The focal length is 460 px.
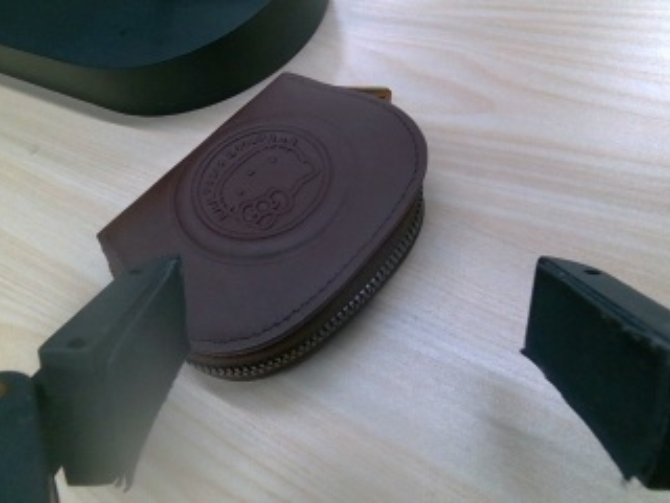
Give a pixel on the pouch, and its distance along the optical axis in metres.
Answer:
[285, 214], 0.145 metres

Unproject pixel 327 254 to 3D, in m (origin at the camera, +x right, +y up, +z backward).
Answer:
(-0.002, -0.001, -0.135)

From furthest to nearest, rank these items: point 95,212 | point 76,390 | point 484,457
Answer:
1. point 95,212
2. point 484,457
3. point 76,390

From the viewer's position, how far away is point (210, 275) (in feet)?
0.450

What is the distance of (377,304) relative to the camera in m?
0.153

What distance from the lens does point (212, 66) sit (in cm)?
20.0

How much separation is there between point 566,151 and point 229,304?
13.2cm

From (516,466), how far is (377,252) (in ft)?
0.225

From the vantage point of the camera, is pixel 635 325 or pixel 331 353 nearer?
pixel 635 325

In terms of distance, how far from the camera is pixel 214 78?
0.206 metres

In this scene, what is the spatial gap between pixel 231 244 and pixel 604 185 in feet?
0.420

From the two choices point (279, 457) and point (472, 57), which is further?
point (472, 57)

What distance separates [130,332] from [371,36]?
0.196 m

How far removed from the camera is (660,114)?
169 millimetres

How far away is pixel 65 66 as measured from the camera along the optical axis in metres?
0.213

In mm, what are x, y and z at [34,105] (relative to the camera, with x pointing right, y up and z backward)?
(-168, 82, -246)

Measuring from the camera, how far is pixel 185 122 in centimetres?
21.5

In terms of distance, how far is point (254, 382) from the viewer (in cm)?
14.7
